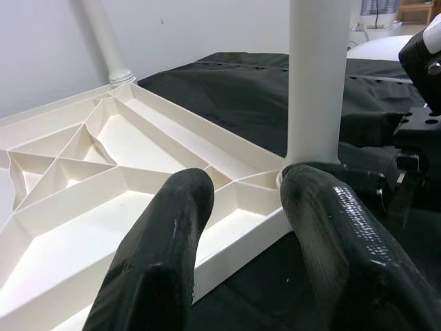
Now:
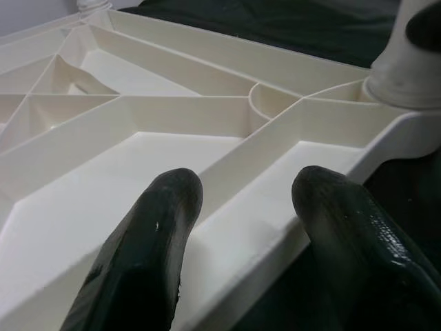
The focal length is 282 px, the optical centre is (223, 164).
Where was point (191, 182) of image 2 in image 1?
on the gripper
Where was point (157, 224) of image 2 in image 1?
on the gripper
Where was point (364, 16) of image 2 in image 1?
hidden
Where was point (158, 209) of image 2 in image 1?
on the gripper
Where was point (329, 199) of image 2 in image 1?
on the gripper
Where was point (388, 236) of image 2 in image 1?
on the gripper
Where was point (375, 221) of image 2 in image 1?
on the gripper
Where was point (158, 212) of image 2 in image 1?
on the gripper
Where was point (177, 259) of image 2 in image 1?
on the gripper
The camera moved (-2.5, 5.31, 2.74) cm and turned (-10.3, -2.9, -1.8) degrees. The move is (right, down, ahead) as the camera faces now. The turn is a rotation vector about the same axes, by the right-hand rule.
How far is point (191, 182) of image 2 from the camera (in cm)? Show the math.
Same point in image 1: it moves with the camera, so can't triangulate
Depth by eye ≈ 9.1 cm
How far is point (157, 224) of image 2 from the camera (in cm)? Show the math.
Same point in image 1: it moves with the camera, so can't triangulate
Depth by eye ≈ 6.4 cm
